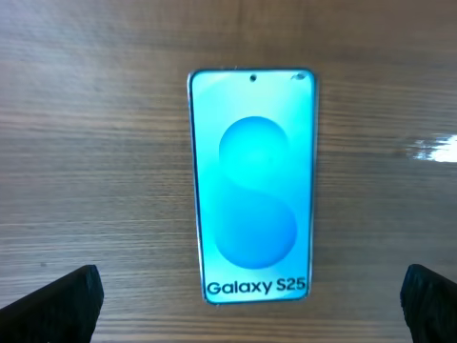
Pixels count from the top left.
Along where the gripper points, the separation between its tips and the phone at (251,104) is 101 mm.
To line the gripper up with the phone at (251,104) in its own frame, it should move 1 mm left and 30 mm up.
